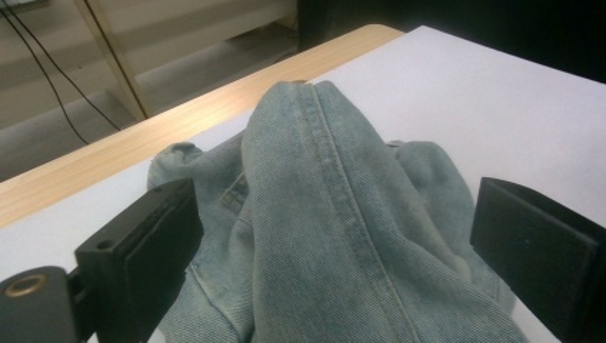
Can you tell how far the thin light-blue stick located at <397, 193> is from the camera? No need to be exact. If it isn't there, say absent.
absent
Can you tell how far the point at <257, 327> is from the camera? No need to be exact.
13 cm
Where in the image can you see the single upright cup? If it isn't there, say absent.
absent
